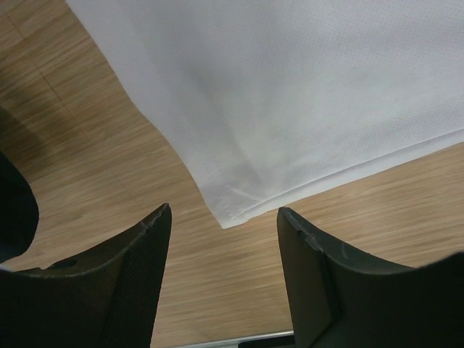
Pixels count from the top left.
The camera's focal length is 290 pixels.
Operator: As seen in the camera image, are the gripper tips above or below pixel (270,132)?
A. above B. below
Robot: B
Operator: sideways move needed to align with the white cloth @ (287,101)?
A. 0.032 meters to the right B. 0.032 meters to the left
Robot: A
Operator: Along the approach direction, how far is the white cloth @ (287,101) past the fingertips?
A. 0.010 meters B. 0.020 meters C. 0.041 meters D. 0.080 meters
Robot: C
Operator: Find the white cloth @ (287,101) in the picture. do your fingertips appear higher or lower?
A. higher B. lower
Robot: B
